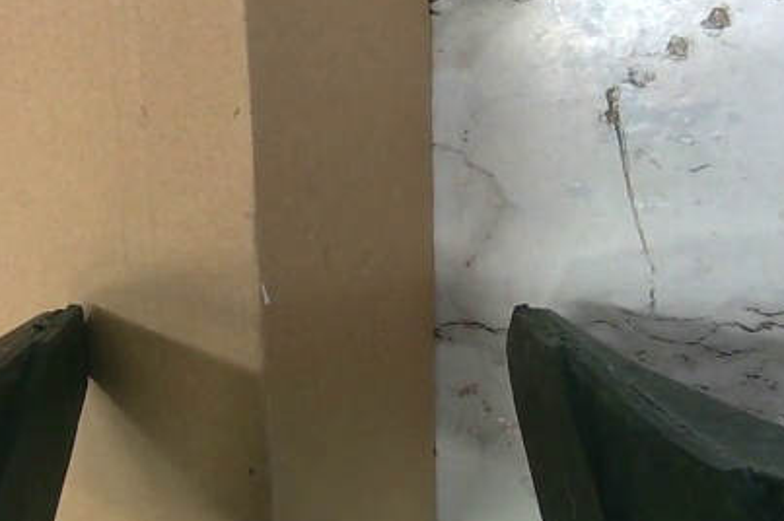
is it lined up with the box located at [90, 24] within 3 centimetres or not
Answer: no
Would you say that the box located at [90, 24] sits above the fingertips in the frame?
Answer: yes
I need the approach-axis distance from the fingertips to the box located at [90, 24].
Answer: 33 millimetres
